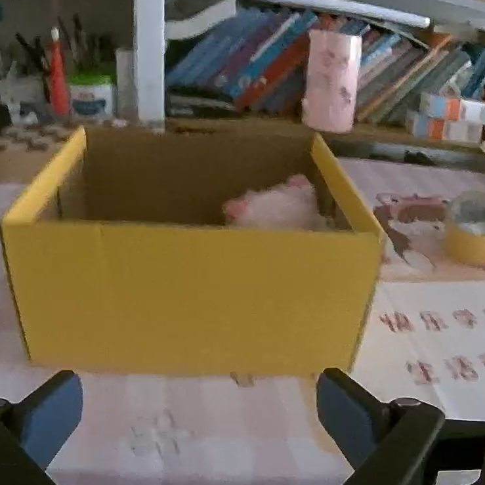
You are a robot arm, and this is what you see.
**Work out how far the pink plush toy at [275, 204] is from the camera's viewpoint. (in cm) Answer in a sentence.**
From the viewpoint of this photo, the pink plush toy at [275, 204] is 40.5 centimetres away.

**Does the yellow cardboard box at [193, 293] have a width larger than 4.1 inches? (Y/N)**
Y

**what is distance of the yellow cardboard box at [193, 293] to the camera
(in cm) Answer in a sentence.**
Seen from the camera, the yellow cardboard box at [193, 293] lies at a depth of 29.6 centimetres.

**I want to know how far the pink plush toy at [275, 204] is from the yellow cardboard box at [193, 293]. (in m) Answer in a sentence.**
A straight line from the pink plush toy at [275, 204] to the yellow cardboard box at [193, 293] would be 0.144 metres long.

